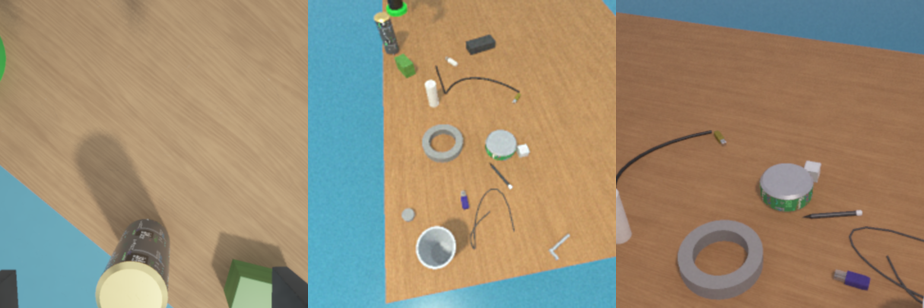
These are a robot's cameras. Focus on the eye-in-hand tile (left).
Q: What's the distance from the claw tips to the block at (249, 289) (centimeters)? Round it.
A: Roughly 22 cm
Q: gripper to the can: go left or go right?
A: Left
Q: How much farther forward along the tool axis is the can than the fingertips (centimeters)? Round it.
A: Roughly 10 cm
